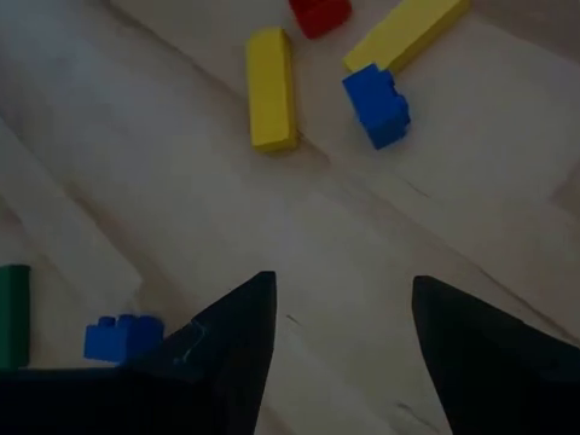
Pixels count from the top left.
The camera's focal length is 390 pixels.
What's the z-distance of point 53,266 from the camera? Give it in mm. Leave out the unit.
305

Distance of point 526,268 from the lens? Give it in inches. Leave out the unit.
7.2

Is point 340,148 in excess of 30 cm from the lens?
No

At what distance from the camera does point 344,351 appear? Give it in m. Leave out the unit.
0.212

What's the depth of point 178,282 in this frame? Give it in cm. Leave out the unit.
26.0

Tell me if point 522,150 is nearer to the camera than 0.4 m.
Yes

